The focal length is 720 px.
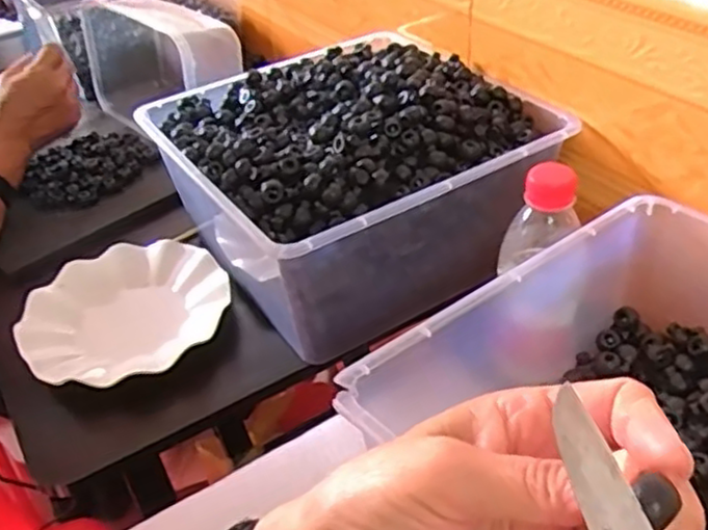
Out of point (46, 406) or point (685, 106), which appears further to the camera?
point (46, 406)

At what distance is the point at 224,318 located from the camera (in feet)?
2.027

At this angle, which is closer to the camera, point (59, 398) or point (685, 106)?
point (685, 106)

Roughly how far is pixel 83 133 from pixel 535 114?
0.558 meters

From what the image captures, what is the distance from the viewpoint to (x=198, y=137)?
0.619 metres

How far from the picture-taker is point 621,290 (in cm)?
52.2

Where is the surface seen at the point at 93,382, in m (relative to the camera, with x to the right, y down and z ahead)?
(-0.209, 0.095, 0.573)

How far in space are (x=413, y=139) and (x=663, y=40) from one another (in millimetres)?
192

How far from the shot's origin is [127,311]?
2.179 feet

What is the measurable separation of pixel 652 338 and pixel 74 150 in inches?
26.11

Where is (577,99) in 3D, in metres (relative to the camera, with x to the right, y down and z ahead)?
(0.186, -0.137, 0.599)

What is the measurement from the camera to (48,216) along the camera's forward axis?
773 mm

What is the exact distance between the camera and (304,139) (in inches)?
23.29

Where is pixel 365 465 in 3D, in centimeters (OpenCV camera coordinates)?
(0.4, 6.6, 23.4)

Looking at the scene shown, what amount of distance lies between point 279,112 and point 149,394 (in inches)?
10.74

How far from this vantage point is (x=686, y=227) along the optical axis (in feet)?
1.622

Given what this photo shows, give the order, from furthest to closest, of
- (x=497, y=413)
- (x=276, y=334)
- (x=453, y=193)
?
(x=276, y=334) → (x=453, y=193) → (x=497, y=413)

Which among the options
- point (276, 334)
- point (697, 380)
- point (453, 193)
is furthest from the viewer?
point (276, 334)

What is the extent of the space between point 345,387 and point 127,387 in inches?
10.76

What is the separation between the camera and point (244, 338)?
62.9 cm

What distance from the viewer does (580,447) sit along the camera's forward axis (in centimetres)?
18.7

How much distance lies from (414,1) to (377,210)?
0.313 m

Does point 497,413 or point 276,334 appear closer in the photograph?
point 497,413
